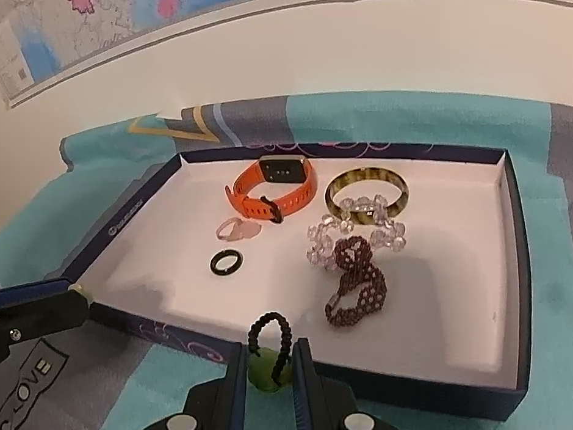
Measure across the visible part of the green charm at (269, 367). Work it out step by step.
Physical size ≈ 1.6 cm
Endpoints: (269, 349), (269, 393)
Size in pixels = 393 - 349 = 44 px
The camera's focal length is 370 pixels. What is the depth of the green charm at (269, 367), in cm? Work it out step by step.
Distance = focal length * physical size / size in pixels = 370 * 1.6 / 44 = 13.5 cm
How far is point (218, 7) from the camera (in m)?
0.318
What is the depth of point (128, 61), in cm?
41.4
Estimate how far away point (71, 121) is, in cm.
54.7
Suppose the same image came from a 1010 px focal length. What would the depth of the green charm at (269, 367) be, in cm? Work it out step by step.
Distance = focal length * physical size / size in pixels = 1010 * 1.6 / 44 = 36.7 cm
